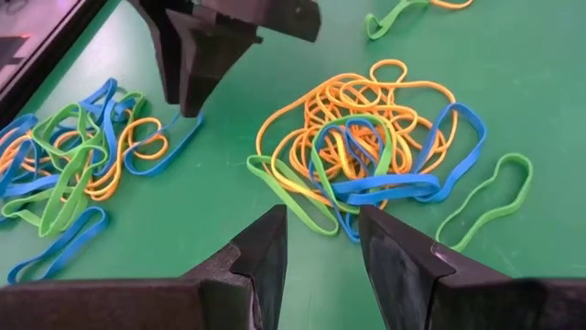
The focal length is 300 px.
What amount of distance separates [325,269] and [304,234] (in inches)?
0.99

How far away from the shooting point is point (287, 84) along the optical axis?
0.251 metres

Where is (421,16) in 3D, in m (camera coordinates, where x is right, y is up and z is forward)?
(0.110, 0.132, 0.258)

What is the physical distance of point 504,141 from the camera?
0.189 metres

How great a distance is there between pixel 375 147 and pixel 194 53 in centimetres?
13.1

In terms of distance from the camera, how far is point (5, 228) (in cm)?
23.9

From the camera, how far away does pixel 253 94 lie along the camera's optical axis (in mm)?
254

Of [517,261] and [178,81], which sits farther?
[178,81]

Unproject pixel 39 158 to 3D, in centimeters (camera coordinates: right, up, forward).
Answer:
(-22.0, 0.8, 25.2)

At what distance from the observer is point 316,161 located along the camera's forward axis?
18.5 cm

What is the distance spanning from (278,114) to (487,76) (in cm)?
15.7

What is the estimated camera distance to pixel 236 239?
7.6 centimetres

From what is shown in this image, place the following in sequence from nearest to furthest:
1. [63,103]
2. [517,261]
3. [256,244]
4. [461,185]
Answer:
[256,244]
[517,261]
[461,185]
[63,103]

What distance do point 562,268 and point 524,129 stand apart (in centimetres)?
8.7

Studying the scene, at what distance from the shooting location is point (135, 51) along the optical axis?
0.320 meters

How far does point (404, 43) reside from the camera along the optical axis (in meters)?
0.247

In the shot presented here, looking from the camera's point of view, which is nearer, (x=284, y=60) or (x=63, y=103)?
(x=284, y=60)
